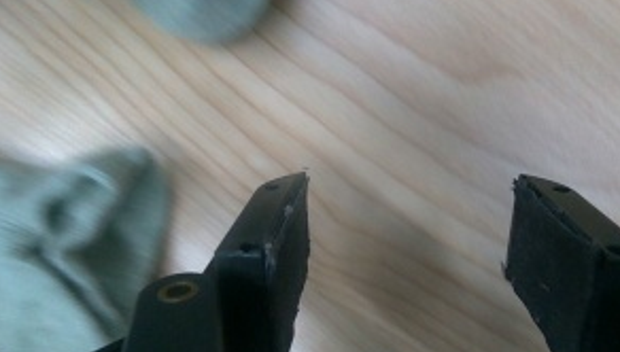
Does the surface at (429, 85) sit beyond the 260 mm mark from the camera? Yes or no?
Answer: no
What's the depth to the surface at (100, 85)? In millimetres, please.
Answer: 139 mm
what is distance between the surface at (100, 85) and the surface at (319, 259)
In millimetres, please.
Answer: 79 mm
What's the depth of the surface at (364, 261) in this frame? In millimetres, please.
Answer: 128 mm
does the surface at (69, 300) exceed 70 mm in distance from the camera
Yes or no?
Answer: yes
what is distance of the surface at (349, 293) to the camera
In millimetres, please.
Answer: 127 mm
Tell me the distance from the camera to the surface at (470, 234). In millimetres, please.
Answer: 127 mm
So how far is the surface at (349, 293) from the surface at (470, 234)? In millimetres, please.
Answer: 38 mm
